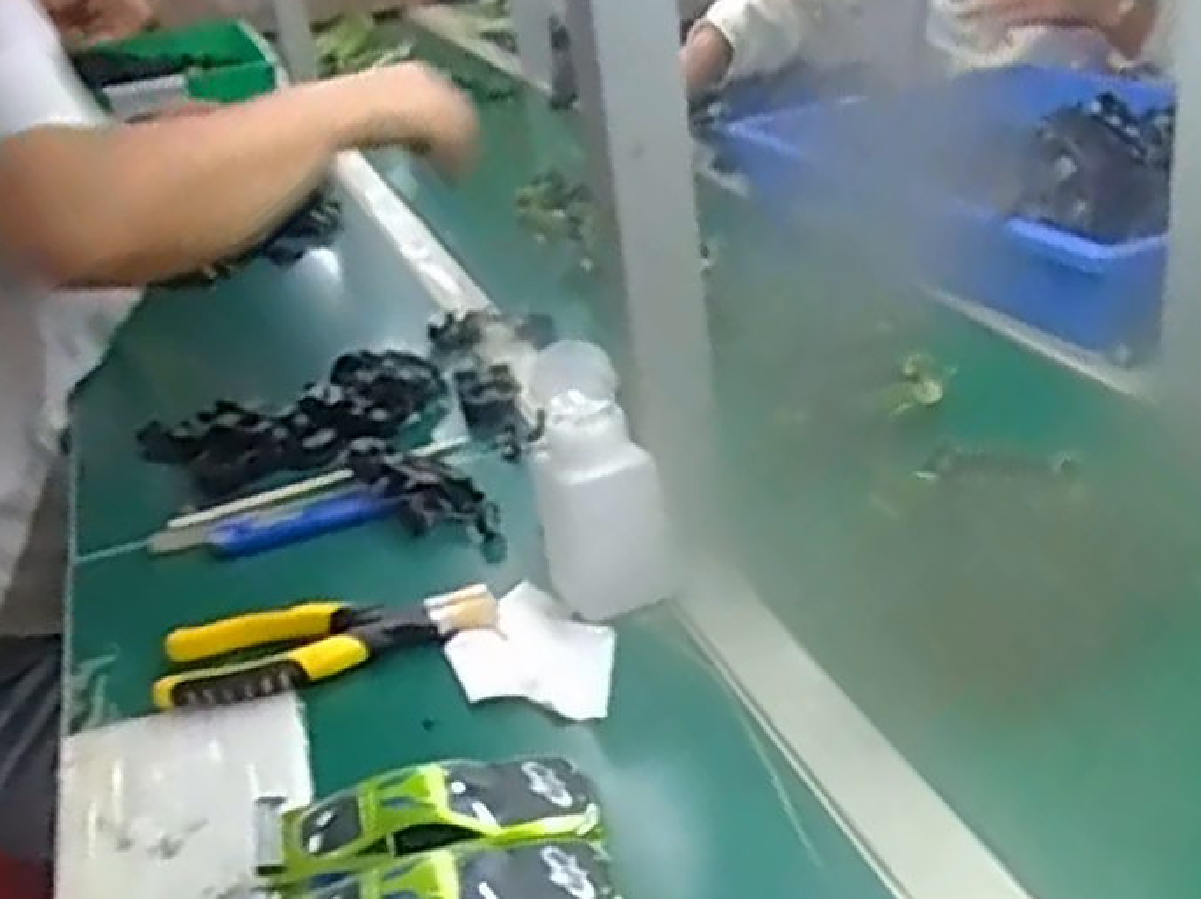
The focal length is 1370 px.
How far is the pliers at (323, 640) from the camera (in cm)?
69.7
